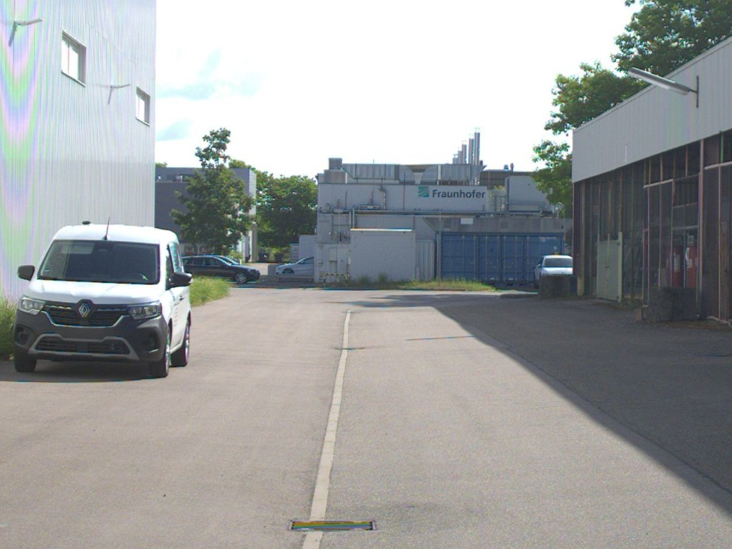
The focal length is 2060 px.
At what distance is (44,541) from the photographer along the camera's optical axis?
36.1 ft

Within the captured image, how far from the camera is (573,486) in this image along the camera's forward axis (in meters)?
13.6

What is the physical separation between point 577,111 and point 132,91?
25314mm

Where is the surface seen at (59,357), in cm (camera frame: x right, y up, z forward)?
(-359, -97, 2416)

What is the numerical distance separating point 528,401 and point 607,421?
99.5 inches

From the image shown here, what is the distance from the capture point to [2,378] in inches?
910

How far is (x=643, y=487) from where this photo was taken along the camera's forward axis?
44.0 feet

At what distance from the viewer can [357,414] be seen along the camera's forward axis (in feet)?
65.9

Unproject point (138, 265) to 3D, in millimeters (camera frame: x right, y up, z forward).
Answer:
(-2874, 112, 26106)

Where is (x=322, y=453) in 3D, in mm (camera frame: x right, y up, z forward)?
(-345, -1412, 16387)

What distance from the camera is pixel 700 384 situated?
23.2 metres

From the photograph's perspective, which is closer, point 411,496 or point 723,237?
point 411,496

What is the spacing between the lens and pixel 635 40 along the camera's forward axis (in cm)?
7439

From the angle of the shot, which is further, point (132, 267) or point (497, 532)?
point (132, 267)

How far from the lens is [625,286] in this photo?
62.9m

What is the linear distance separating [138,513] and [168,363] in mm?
12050

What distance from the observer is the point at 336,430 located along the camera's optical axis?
60.5 feet

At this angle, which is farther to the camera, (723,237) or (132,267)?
(723,237)

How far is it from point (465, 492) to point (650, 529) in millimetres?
2178

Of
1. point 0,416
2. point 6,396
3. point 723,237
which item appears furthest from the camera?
point 723,237

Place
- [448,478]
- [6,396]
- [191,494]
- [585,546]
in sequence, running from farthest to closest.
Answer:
[6,396]
[448,478]
[191,494]
[585,546]

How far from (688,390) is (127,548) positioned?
484 inches

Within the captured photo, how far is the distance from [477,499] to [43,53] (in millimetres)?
31284
